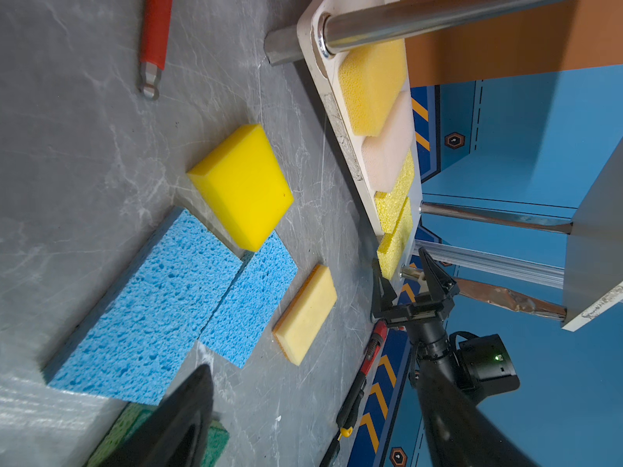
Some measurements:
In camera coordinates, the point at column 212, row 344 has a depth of 23.8 cm.
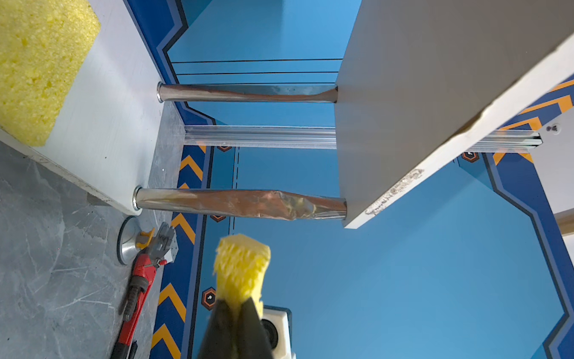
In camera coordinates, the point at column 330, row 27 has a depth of 53.3 cm.
